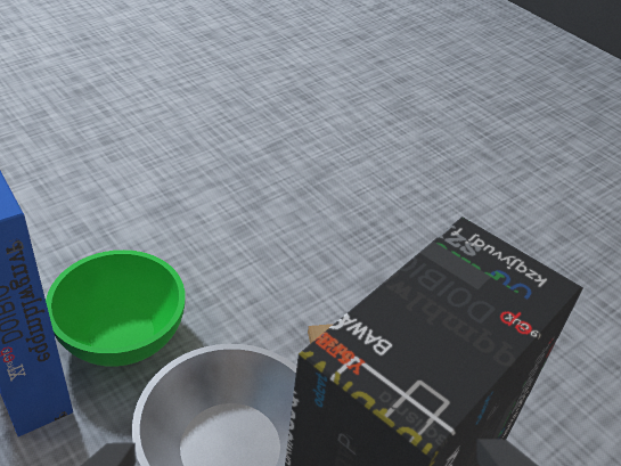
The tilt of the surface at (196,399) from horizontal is 48°.
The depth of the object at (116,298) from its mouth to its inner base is 0.034m.
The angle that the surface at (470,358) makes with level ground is 0°.
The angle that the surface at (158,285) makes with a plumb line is 26°.
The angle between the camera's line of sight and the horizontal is 43°.
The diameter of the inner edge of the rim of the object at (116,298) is 0.078m.
